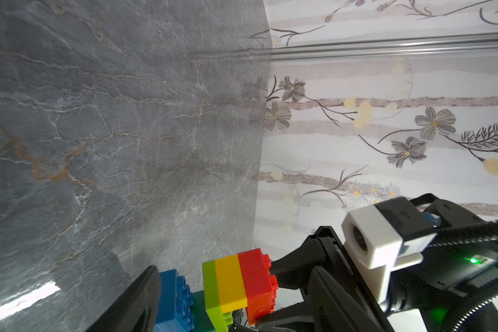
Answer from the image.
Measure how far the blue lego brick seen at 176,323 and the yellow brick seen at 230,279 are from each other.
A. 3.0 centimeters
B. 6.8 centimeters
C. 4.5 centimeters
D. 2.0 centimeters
C. 4.5 centimeters
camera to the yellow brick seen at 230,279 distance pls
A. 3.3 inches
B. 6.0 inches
B. 6.0 inches
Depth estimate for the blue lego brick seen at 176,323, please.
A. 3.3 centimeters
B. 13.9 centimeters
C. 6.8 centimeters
B. 13.9 centimeters
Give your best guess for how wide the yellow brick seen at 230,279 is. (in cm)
1.9 centimeters.
